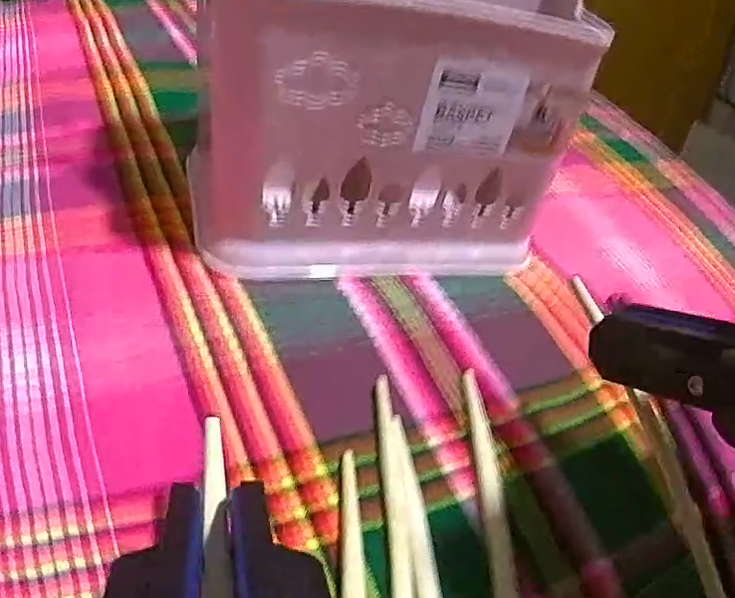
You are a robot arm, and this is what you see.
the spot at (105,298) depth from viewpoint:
20.0 cm.
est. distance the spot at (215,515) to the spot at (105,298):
11.2 cm.
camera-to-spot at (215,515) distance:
11.7 cm.
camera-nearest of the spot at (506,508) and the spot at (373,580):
The spot at (373,580).
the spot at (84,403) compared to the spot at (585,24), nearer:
The spot at (84,403).
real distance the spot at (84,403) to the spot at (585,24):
23.0 cm.
